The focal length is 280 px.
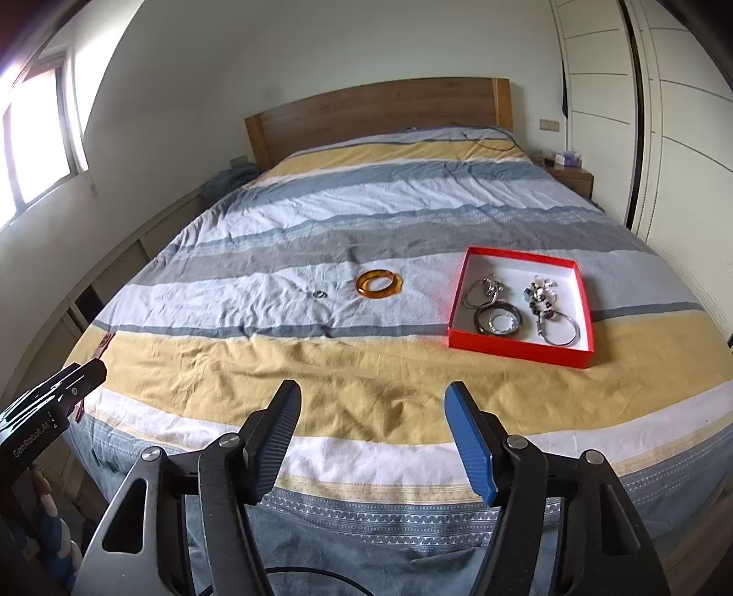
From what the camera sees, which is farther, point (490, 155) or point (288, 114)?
point (288, 114)

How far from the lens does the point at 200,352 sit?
0.438m

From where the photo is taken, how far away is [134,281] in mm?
727

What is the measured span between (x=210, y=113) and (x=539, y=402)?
2.561m

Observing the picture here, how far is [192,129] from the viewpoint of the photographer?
150.8 cm

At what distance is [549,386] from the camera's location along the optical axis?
287mm

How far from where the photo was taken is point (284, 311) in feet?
1.576

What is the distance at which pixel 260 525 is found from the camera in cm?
21.3

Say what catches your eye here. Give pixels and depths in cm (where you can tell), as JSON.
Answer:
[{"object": "red tray", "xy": [513, 346], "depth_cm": 31.8}, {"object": "small ring", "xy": [320, 294]}, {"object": "nightstand", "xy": [573, 176], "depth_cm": 130.6}, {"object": "wooden headboard", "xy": [380, 114], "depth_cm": 152.5}, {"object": "bed", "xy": [366, 216], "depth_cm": 74.7}, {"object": "amber bangle", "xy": [379, 284]}]

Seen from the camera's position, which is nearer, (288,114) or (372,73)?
(372,73)

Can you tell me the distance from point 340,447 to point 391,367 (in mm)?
120

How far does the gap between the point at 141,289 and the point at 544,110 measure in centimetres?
247.9

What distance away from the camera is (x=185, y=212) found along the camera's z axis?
1631 mm

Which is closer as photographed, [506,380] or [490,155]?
[506,380]

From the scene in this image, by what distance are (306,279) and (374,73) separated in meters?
1.714

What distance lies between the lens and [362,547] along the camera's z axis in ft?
0.635

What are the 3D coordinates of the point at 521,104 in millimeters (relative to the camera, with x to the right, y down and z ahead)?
(1027, -1446, 1359)

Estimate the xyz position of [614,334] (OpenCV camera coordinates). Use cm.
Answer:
(36.3, 3.2, 30.9)
